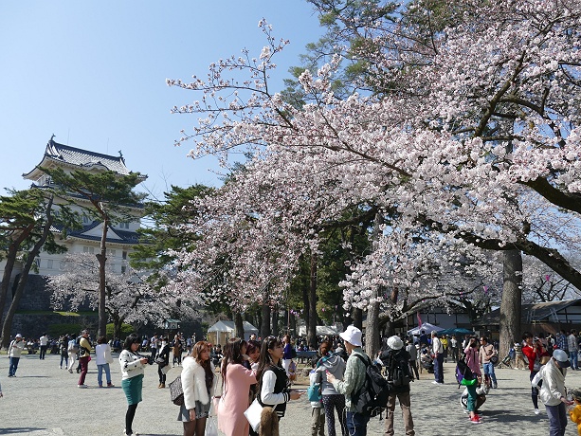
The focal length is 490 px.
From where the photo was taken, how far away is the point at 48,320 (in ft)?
126

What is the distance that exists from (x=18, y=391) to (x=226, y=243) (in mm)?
6470

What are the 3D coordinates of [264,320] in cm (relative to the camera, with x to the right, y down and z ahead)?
(-114, 460, 2184)

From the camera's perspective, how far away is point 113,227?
47.1 metres

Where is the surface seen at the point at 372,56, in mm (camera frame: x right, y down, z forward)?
(2051, -4064, 12248)

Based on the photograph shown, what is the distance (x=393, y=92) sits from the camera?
12118mm

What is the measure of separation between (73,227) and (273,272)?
23335mm

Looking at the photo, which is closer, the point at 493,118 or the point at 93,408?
the point at 93,408

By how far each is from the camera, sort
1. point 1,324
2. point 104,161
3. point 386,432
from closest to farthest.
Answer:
point 386,432
point 1,324
point 104,161

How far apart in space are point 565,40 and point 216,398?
880 centimetres

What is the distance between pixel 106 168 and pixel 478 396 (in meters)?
45.3

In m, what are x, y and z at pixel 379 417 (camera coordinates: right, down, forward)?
(1.55, 3.47, 8.47)

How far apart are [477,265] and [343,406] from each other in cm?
2313

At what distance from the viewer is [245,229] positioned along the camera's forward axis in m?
13.0

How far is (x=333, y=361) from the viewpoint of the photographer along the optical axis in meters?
5.98

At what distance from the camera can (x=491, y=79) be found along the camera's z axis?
371 inches

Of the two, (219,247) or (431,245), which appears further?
(431,245)

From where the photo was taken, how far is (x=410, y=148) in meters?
7.59

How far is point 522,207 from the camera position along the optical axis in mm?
10270

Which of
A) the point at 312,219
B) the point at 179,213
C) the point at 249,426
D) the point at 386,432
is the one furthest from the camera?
the point at 179,213

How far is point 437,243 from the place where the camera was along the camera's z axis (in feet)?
58.6

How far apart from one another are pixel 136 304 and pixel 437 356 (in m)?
29.7

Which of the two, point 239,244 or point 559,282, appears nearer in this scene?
point 239,244
